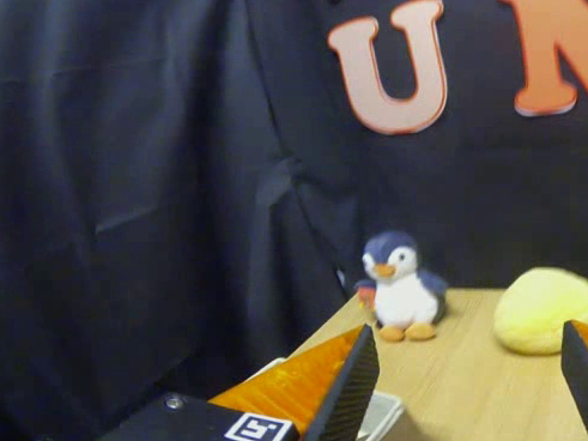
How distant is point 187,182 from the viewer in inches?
40.61

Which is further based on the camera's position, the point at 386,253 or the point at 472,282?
the point at 472,282

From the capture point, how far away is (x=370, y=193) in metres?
1.013

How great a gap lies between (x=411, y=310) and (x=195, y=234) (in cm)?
62.5

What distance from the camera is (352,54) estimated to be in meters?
0.849

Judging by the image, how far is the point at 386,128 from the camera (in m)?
0.868

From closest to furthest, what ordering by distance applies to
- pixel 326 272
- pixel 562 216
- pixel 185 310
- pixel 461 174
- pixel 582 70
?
pixel 582 70 → pixel 562 216 → pixel 461 174 → pixel 185 310 → pixel 326 272

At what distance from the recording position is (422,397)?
1.742 ft

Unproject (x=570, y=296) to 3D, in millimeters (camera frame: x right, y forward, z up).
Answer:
(380, 455, -142)

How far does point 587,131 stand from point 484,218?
1.039 ft

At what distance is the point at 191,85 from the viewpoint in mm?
1001

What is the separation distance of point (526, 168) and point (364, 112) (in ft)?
1.362

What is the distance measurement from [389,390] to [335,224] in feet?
2.060

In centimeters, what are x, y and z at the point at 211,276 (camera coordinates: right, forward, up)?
(-24.1, 108.4, -17.6)

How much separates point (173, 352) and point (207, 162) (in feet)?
1.914

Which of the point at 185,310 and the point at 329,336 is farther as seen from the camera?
the point at 185,310

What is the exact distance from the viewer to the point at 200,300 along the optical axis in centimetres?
105.0

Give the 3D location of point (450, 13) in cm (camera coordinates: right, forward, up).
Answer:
(27.4, 62.7, 46.8)

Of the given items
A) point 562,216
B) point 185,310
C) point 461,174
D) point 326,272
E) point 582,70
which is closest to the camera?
point 582,70

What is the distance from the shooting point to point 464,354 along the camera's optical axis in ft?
1.903

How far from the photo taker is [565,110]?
54.1 centimetres

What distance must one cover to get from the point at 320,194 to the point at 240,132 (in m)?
0.302

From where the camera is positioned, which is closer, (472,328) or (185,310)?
(472,328)
